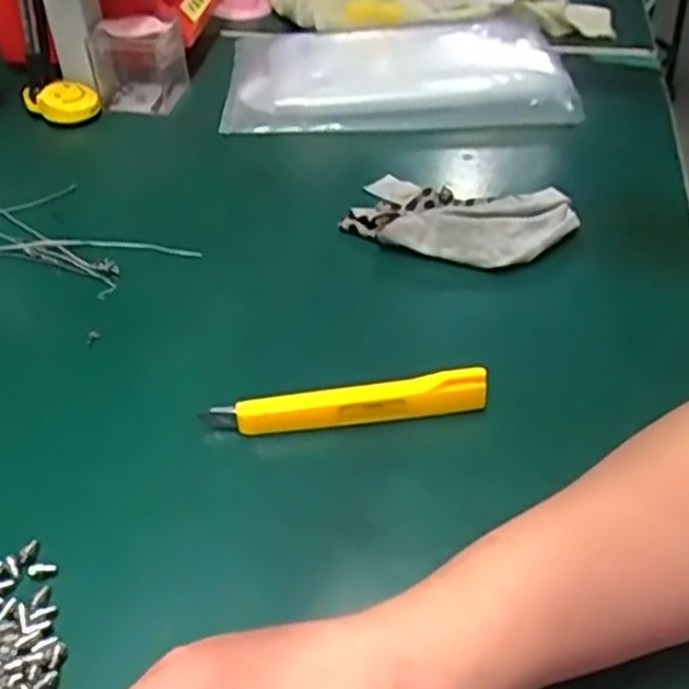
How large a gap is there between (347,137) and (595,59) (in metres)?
0.25

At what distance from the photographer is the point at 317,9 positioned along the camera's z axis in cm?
71.2

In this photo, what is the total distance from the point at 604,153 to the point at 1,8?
488 millimetres

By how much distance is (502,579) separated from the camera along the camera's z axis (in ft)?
0.75

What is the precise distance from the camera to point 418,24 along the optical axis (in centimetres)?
72.0

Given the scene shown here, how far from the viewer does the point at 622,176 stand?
54.3 centimetres

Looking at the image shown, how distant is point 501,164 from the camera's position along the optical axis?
22.11 inches

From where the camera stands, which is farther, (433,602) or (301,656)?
(433,602)

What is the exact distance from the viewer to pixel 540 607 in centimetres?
22.1

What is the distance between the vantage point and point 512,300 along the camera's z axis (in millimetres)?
440

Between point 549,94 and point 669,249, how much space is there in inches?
7.23

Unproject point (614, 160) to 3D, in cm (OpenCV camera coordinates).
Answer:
(18.7, -12.7, 55.7)

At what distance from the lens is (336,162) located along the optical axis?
56.0 centimetres

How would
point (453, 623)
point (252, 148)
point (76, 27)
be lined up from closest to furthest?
1. point (453, 623)
2. point (252, 148)
3. point (76, 27)

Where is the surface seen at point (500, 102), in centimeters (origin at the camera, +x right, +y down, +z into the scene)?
(11.7, -18.0, 60.5)

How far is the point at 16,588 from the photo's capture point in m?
0.30

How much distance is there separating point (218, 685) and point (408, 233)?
0.32m

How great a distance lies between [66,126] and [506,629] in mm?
543

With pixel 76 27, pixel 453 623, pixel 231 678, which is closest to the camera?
pixel 231 678

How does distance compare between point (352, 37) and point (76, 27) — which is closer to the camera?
point (76, 27)

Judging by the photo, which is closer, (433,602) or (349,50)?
(433,602)

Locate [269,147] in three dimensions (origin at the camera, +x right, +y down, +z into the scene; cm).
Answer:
(-5.2, -13.6, 55.9)

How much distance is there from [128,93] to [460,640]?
562 millimetres
